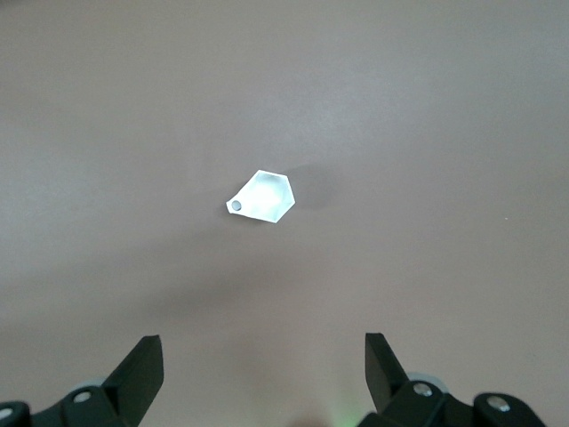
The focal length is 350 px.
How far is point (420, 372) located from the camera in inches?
27.51

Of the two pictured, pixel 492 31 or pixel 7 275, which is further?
pixel 7 275

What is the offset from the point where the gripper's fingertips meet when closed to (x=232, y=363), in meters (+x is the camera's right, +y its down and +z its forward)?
(-0.099, 0.242, 0.532)

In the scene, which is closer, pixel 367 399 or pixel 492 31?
pixel 492 31

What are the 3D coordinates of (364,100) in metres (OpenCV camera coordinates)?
(0.138, -0.206, 0.615)

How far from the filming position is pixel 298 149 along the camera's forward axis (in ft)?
2.062

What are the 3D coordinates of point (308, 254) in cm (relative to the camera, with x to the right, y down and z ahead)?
(4.1, 7.6, 66.0)

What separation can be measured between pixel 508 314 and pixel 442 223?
23.5 cm

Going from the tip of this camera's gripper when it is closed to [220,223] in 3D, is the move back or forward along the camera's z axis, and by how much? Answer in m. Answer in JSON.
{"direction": "forward", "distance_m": 0.487}

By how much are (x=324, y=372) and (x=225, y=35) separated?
2.194 ft

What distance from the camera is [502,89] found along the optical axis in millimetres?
612

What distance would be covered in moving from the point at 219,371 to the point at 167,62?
1.969 feet

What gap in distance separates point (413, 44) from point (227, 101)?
1.129 ft

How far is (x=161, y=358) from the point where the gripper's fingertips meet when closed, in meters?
0.057

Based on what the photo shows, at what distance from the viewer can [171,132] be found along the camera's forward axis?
0.623 meters

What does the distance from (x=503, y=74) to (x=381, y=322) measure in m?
0.510

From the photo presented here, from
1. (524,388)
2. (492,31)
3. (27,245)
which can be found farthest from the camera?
(524,388)

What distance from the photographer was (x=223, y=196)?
2.106 feet

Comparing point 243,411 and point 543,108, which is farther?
point 243,411

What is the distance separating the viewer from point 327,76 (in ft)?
1.995

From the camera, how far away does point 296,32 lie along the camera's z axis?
596 mm

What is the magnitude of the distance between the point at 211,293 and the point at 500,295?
0.569 metres

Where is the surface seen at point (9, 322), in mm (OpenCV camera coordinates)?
(-554, 215, 680)

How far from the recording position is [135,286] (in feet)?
2.198

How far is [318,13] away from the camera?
0.591m

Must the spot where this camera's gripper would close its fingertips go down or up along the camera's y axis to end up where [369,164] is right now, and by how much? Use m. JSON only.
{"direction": "up", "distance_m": 0.153}

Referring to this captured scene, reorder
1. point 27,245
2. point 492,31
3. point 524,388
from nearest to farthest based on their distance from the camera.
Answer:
point 492,31, point 27,245, point 524,388
